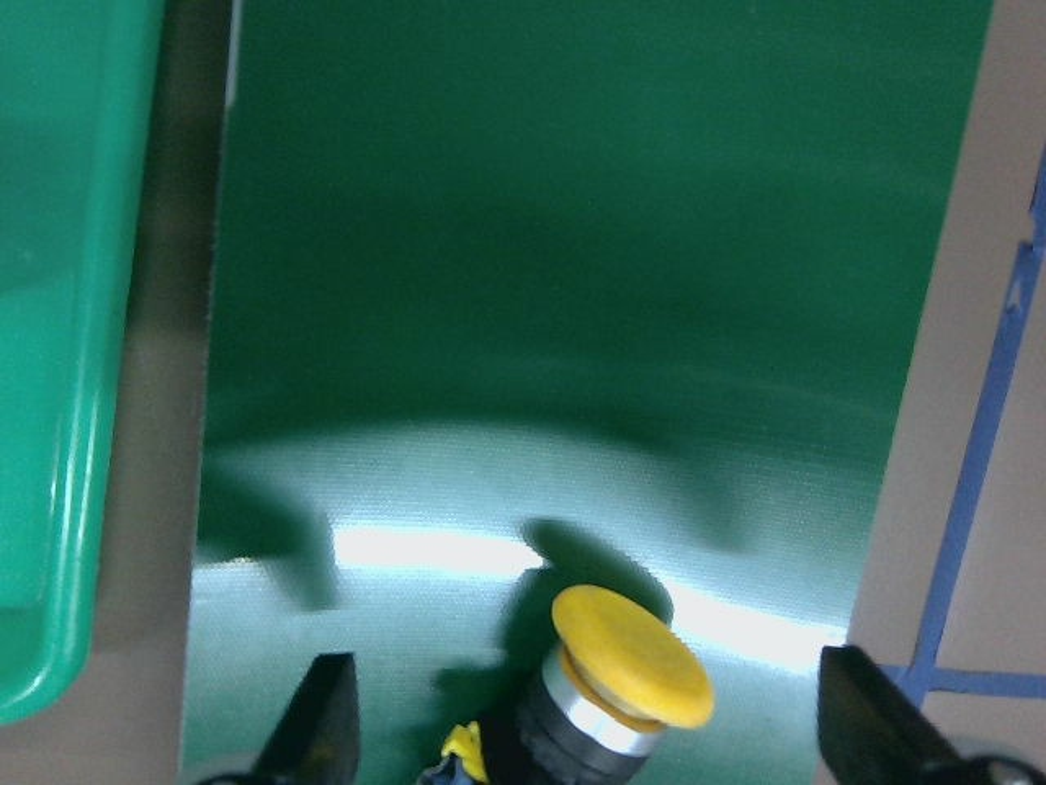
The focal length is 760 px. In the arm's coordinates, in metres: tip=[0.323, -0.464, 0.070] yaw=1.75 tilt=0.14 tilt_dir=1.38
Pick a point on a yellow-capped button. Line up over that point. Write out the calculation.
Yellow-capped button: pixel (630, 658)
Going straight down, the gripper lands at: (582, 666)
Gap right in the image ≈ 0.010 m
Gap up in the image ≈ 0.001 m
Image right, in the arm's axes = (cos(yaw), sin(yaw)) = (cos(1.75), sin(1.75)) = (-0.178, 0.984)
Image up, in the arm's axes = (-sin(yaw), cos(yaw)) = (-0.984, -0.178)
Move = gap right · image right + gap up · image up = 0.010 · (-0.178, 0.984) + 0.001 · (-0.984, -0.178) = (-0.003, 0.010) m
Goal = tip + move = (0.323, -0.464) + (-0.003, 0.010) = (0.320, -0.454) m
Length of the move = √((-0.003)² + 0.010²) = 0.010 m
Lined up before the move (within 0.02 m)? 0.010 < 0.02, so yes
